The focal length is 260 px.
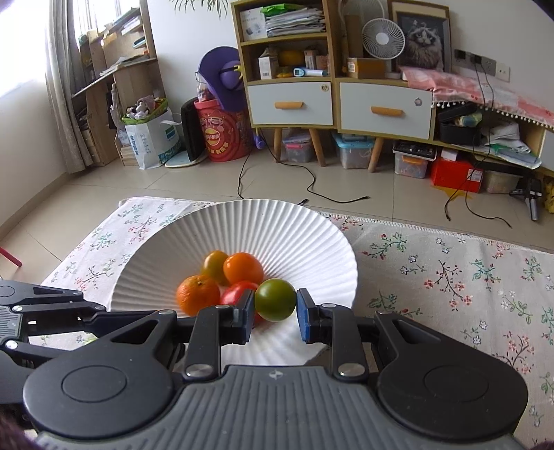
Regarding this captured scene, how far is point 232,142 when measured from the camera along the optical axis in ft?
4.039

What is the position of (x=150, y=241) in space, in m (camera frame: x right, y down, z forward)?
(-0.128, 0.006, 0.245)

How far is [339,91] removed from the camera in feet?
2.721

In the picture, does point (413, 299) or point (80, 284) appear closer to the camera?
point (413, 299)

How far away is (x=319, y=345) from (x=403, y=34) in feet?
3.527

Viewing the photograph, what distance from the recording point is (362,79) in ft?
2.521

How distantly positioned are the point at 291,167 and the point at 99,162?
1648 millimetres

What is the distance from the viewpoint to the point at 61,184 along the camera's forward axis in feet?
5.290

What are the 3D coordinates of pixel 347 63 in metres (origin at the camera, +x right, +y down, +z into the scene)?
(0.273, -0.648, 0.788)

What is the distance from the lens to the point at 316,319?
0.101 metres

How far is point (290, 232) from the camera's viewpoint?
0.809ft

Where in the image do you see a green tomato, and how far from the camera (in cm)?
(276, 299), 13.4 cm

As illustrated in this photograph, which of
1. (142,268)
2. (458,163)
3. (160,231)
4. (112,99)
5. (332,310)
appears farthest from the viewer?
(112,99)

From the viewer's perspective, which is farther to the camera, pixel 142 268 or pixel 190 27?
pixel 190 27

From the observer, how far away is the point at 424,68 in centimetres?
79.9

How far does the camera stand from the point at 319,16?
0.661 m

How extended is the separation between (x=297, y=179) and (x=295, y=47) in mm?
613

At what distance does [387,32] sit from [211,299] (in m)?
1.073
